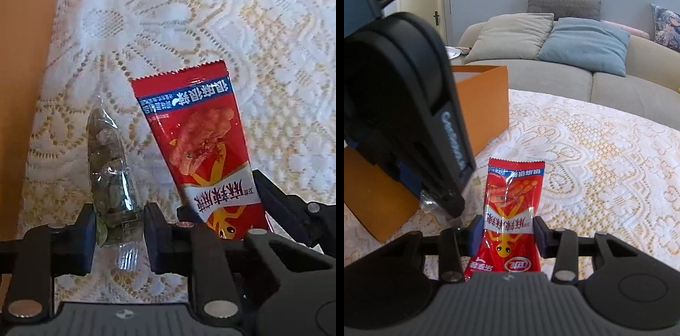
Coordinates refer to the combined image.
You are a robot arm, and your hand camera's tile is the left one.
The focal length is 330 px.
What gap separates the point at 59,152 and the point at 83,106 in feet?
0.121

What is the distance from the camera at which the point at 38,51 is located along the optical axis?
0.645 ft

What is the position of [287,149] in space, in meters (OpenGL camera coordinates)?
(0.096, 0.013, -0.257)

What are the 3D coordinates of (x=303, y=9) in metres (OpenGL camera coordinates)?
(0.142, 0.154, -0.290)

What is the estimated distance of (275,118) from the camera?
259mm

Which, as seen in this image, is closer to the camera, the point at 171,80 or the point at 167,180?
the point at 171,80

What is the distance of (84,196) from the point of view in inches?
8.60

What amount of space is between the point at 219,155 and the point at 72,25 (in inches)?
5.96

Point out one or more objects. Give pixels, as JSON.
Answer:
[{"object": "lace tablecloth", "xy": [279, 13]}]

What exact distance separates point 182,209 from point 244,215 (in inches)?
1.48

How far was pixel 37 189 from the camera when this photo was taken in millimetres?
212

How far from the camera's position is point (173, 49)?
0.249 metres

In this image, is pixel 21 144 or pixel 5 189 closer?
pixel 5 189

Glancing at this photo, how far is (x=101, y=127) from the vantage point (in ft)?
0.617

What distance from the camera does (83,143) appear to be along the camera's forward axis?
22.3 cm

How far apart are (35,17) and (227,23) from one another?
0.541ft

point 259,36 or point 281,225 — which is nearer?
point 281,225

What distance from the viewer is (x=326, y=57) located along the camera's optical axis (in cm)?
28.4
